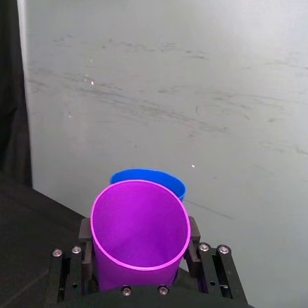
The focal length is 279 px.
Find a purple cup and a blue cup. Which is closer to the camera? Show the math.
Purple cup: pixel (139, 232), depth ≈ 17.6 cm
Blue cup: pixel (172, 179), depth ≈ 25.0 cm
Compare the depths: 17.6 < 25.0
Closer to the camera: purple cup
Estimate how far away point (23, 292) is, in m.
0.325
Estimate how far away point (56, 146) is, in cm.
92.5
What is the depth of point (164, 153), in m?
0.671
